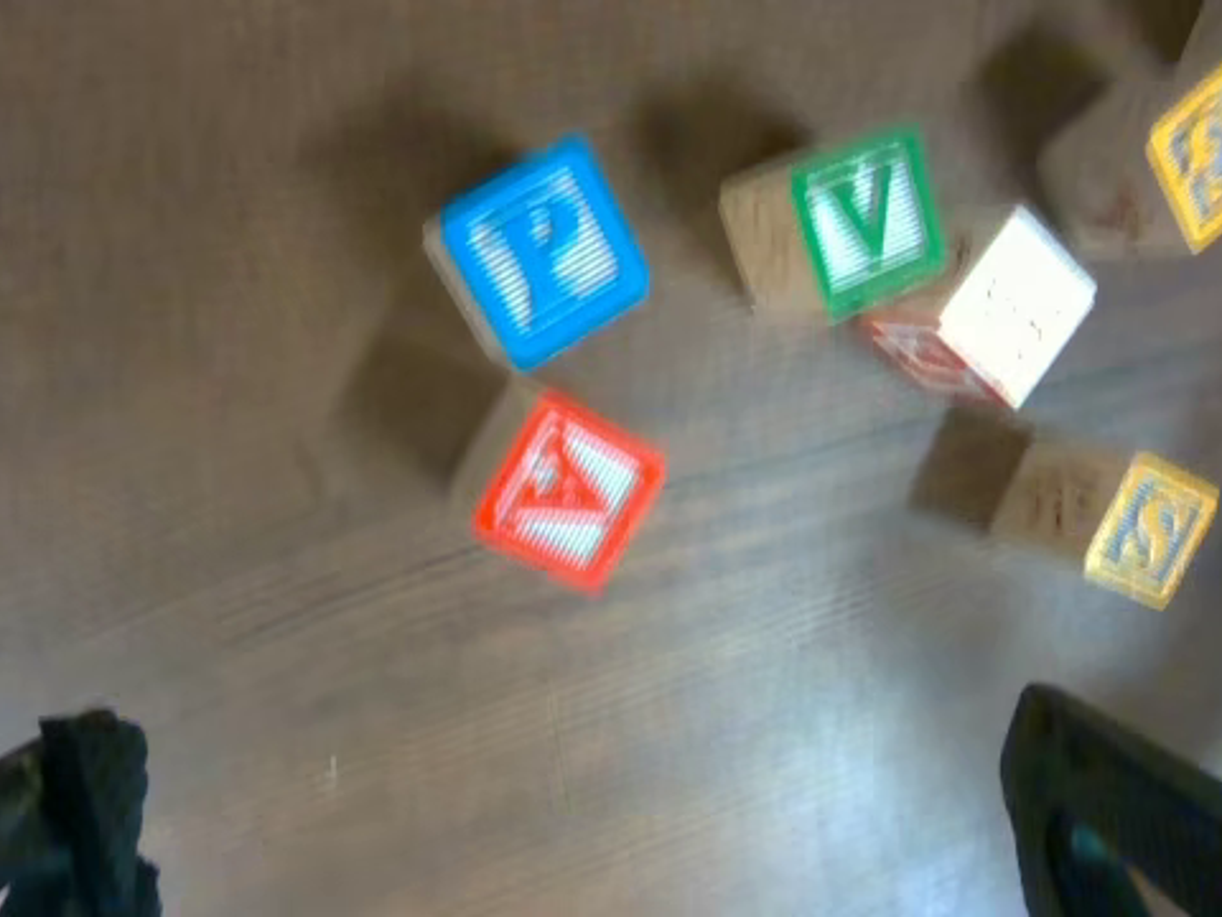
Question: For the blue-lettered cube located at 533,245 to reach the wooden cube located at 556,487, which vertical direction in the image does it need to move?
Options: down | up
Answer: down

Question: Assess: is the blue-lettered cube located at 533,245 narrow enough for a finger spread of 2 centimeters?
Options: No | Yes
Answer: No

